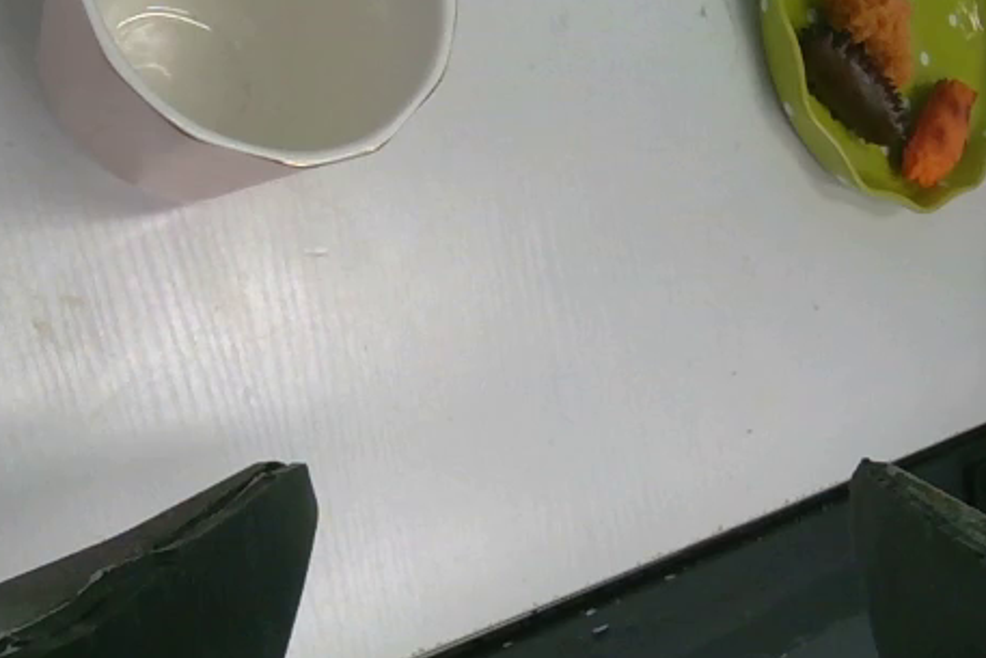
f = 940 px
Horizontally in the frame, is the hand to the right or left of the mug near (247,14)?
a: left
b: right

b

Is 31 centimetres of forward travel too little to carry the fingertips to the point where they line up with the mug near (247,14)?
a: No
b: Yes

a

